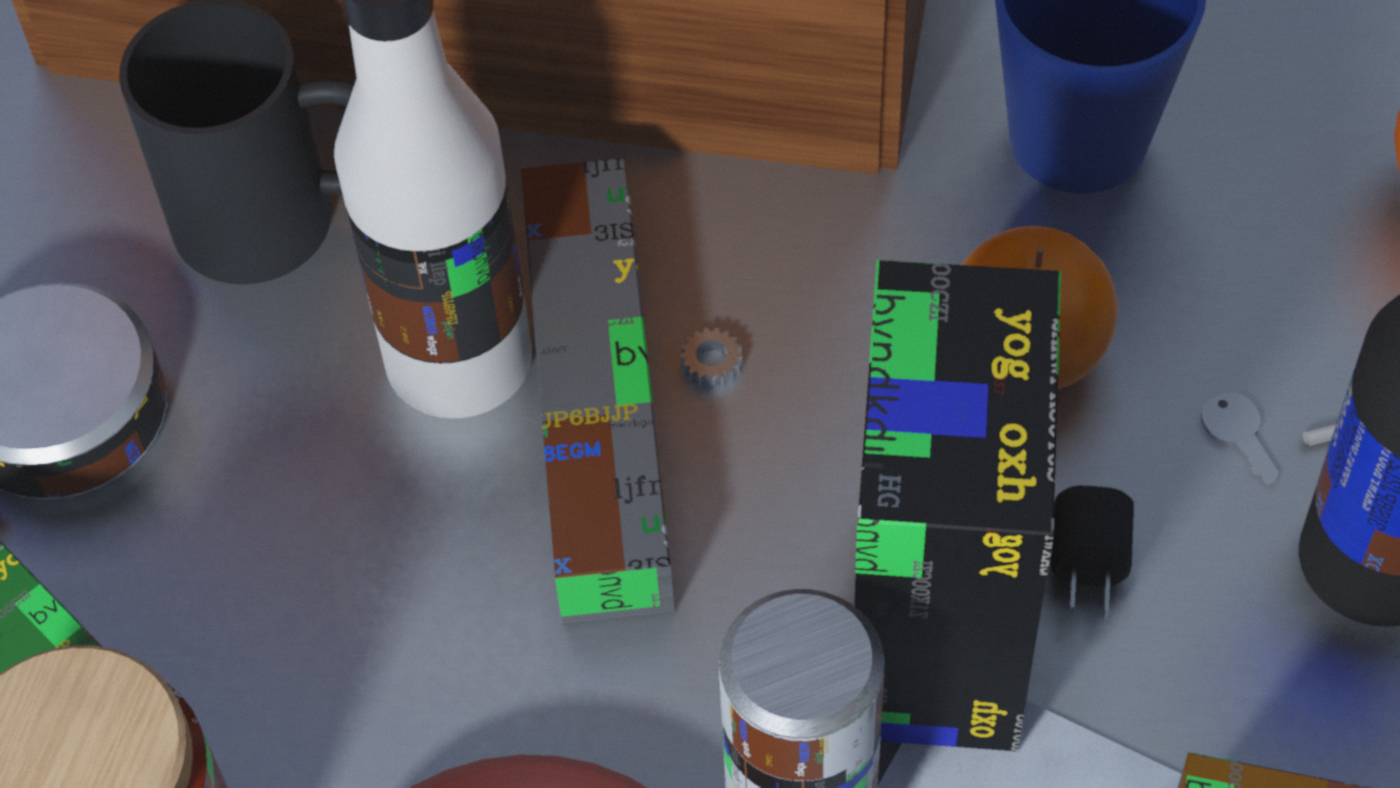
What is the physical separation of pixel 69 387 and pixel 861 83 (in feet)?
1.104

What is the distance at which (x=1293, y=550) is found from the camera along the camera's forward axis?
1009 millimetres

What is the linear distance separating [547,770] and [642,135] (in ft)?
1.003

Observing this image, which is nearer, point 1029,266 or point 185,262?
point 1029,266

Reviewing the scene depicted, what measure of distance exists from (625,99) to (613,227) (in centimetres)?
7.3

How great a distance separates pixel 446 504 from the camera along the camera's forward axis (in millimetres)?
1032

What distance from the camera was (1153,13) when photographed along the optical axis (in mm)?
1081

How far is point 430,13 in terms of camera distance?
885 millimetres

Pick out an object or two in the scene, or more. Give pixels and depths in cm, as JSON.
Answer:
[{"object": "cup", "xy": [1089, 105], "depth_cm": 104.0}, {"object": "box", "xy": [595, 394], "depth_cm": 101.2}]

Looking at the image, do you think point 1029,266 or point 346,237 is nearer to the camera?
point 1029,266

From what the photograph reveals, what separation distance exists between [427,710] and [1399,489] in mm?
362

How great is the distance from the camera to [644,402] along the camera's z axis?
100.9 centimetres

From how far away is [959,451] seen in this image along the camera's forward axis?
0.846 meters

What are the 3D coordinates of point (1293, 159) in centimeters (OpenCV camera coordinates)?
(25.0, -9.9, 111.0)

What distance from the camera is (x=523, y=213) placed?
1107mm

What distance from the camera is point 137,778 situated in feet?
2.699

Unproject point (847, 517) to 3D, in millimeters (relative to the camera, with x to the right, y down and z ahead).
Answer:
(57, 48, 1023)

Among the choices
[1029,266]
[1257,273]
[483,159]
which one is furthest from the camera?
[1257,273]
